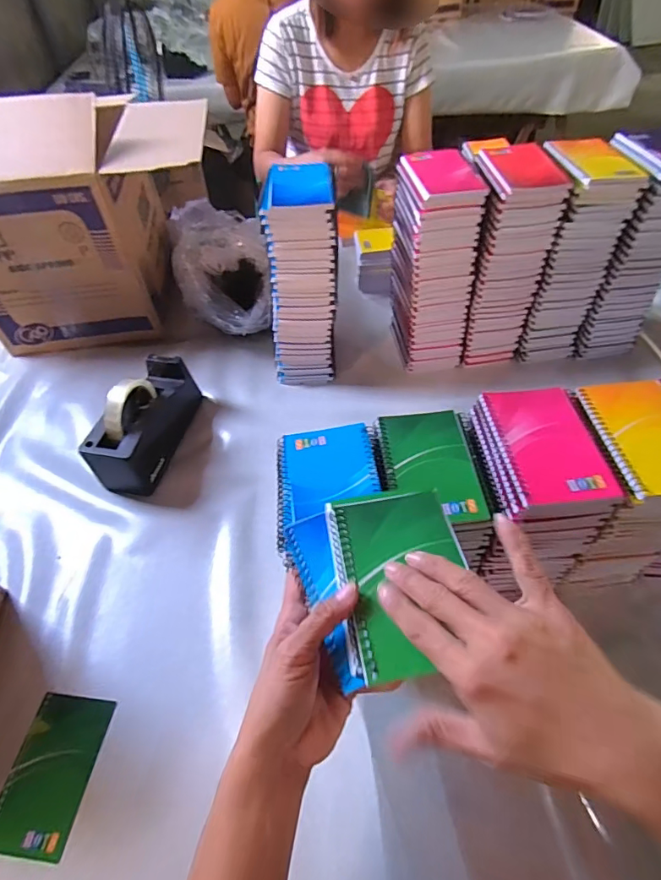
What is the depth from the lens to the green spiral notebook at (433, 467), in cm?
45.2
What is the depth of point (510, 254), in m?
0.667
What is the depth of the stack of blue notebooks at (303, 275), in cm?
70.9
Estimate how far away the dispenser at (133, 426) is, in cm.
68.0
